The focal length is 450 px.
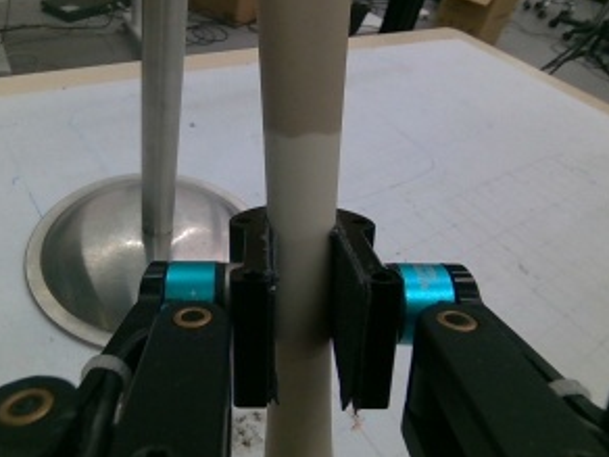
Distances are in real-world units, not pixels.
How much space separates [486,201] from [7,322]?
1.214 feet

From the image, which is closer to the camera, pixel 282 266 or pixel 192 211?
pixel 282 266

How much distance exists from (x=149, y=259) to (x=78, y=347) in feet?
0.206

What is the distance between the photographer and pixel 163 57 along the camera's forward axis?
18.8 centimetres

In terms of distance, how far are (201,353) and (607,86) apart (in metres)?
3.496

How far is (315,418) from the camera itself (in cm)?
10.7

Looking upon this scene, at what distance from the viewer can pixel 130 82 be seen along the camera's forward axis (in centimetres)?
42.0

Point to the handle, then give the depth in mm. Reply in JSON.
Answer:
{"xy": [303, 184], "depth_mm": 87}

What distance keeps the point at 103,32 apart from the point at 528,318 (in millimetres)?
2152

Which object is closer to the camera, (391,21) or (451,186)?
(451,186)

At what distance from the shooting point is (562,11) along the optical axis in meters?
3.814

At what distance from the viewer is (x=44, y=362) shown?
20.3 cm

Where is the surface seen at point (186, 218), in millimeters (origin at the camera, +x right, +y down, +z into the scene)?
(-77, -7, 289)

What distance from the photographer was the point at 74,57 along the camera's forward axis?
171.4 cm

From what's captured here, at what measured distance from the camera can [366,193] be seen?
37.3cm

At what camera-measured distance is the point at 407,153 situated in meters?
0.439

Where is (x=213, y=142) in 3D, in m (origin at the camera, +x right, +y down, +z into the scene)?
(-0.077, -0.072, 0.373)

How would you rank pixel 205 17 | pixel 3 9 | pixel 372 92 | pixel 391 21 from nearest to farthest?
pixel 372 92 < pixel 391 21 < pixel 3 9 < pixel 205 17
